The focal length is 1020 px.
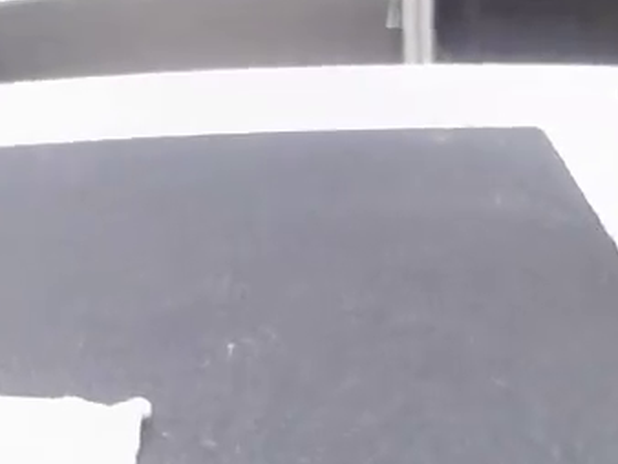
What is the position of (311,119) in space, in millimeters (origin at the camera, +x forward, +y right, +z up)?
(942, 3, 105)

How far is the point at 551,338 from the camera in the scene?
0.55 m

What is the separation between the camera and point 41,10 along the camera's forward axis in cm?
144.3

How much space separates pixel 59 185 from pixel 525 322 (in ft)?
1.29

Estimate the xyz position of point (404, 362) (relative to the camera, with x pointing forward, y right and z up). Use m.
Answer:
(0.531, 0.051, -0.069)

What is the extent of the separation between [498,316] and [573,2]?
2.60 meters

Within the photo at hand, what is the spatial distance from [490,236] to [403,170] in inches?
5.26

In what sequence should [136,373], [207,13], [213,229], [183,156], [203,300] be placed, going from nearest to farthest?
[136,373]
[203,300]
[213,229]
[183,156]
[207,13]

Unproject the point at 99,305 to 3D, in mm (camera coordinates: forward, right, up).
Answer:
(592, -124, -44)

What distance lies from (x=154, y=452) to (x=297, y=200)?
31.3 centimetres

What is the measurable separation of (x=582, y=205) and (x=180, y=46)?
0.89 m

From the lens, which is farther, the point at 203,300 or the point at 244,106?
the point at 244,106

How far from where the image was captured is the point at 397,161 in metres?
0.81

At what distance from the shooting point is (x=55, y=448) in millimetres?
459

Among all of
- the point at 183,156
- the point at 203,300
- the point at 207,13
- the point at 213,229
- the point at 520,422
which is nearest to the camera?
the point at 520,422

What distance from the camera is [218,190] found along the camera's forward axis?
75.9 cm

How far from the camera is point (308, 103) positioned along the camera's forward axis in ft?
3.27

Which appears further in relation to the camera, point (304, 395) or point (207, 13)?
point (207, 13)

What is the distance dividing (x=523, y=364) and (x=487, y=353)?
2.2 cm

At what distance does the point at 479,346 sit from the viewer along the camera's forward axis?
1.786 ft

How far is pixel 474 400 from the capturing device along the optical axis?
1.624 feet

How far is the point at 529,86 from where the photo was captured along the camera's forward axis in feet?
3.44
